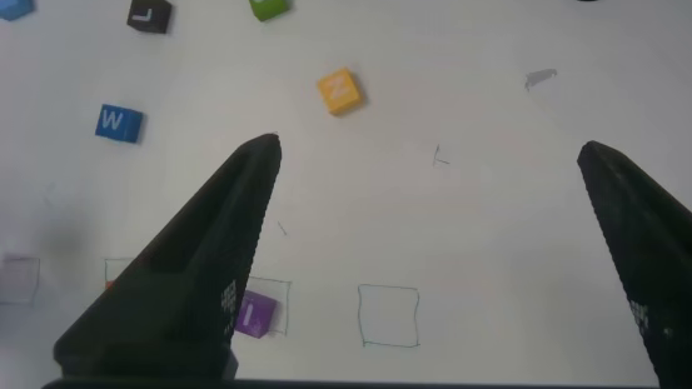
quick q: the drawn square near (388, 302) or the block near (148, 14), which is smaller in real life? The block
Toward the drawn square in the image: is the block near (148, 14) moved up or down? Down
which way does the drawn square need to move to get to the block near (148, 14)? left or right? Left
